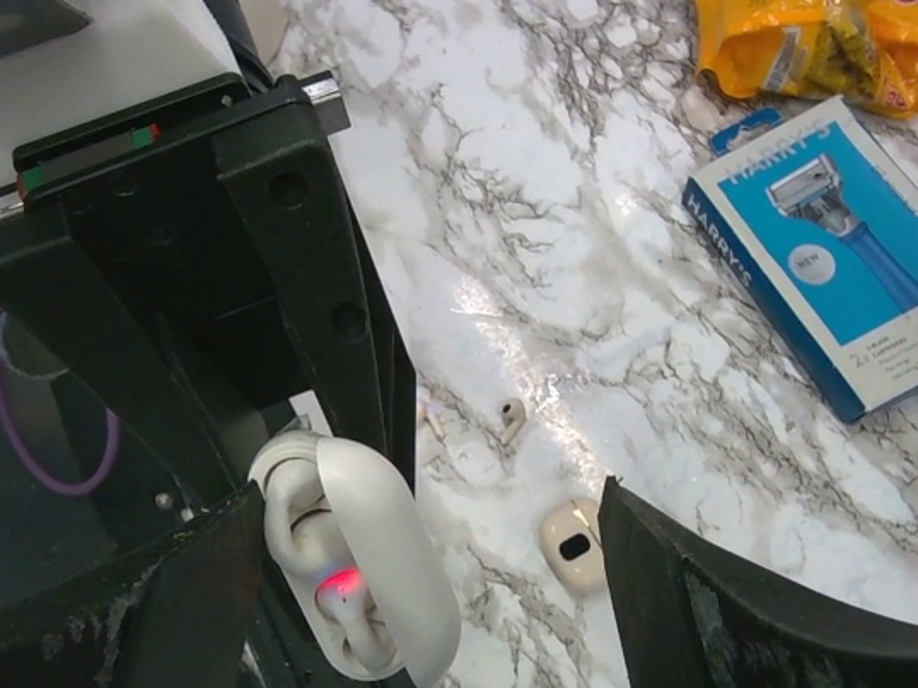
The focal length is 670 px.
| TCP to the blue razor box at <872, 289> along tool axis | 24 cm |
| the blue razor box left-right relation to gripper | right |
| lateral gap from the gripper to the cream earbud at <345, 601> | 2 cm left |
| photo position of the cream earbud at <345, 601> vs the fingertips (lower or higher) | lower |
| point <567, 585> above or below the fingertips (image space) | below |
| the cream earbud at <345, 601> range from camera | 16 cm |
